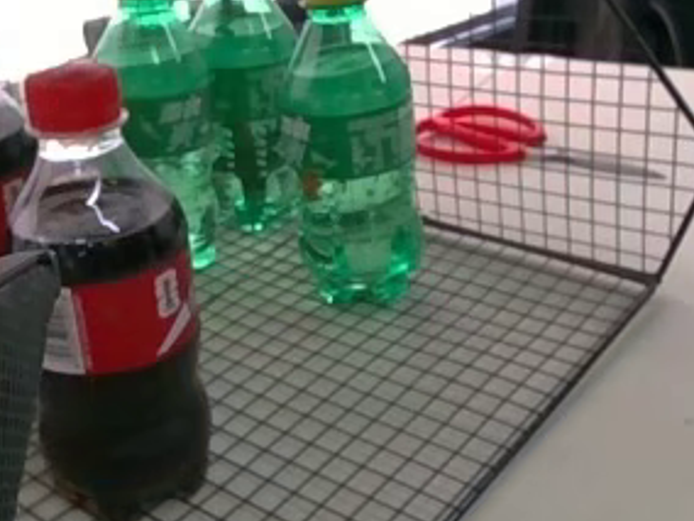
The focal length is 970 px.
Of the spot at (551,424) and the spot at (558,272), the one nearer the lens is the spot at (551,424).
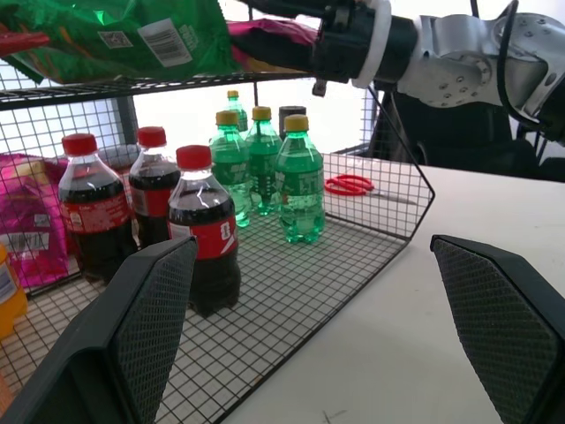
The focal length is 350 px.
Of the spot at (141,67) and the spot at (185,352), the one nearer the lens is the spot at (141,67).
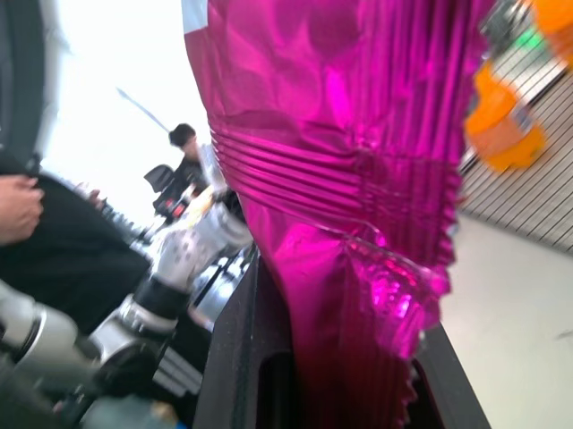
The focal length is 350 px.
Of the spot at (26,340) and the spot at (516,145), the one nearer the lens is the spot at (26,340).
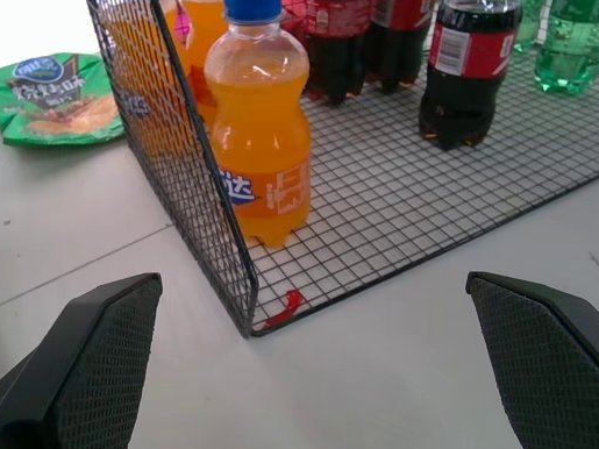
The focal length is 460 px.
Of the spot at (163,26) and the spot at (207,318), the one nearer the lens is the spot at (163,26).
